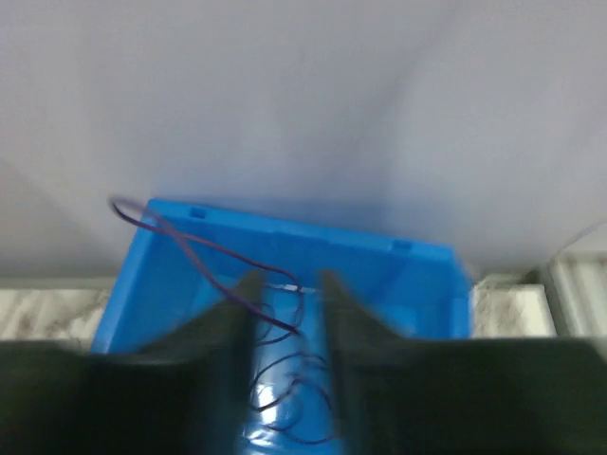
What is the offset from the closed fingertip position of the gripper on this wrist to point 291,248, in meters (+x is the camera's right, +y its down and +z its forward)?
(-0.004, -0.006, 0.112)

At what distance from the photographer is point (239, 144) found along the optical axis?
20.4 cm

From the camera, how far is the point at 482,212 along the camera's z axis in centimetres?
26.8

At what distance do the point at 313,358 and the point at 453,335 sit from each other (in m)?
0.113

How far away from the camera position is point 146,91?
17.1cm

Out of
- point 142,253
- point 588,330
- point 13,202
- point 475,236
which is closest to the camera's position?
point 142,253

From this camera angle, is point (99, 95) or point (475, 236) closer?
point (99, 95)

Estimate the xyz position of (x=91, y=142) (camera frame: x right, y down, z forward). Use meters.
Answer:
(-0.117, -0.048, 0.202)

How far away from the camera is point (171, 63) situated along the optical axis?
0.157 meters

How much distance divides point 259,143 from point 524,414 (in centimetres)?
18.9

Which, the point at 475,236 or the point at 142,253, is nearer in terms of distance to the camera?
the point at 142,253

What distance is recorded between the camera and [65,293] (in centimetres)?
33.7

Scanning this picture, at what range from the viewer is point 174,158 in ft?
0.703

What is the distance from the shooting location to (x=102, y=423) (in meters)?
0.038

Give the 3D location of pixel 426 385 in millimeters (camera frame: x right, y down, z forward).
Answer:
(10, 13, 31)

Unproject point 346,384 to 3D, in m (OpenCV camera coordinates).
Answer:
(0.006, 0.022, 0.052)

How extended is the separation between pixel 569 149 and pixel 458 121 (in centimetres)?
7.3

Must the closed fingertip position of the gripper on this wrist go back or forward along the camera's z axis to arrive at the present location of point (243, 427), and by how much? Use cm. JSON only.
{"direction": "back", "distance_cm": 5.4}

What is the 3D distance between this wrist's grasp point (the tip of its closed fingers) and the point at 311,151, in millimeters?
87

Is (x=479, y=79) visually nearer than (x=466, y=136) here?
Yes

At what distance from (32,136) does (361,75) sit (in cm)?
17.6

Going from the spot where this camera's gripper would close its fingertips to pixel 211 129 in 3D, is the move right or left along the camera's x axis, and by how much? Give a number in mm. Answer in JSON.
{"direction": "left", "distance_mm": 43}

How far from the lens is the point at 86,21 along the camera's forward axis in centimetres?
14.1

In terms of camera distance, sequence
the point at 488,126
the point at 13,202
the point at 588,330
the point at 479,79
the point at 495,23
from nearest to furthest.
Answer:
1. the point at 495,23
2. the point at 479,79
3. the point at 488,126
4. the point at 13,202
5. the point at 588,330

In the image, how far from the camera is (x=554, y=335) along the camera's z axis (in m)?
0.324

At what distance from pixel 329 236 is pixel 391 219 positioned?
6.0 centimetres

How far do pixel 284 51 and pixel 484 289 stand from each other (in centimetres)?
28.7
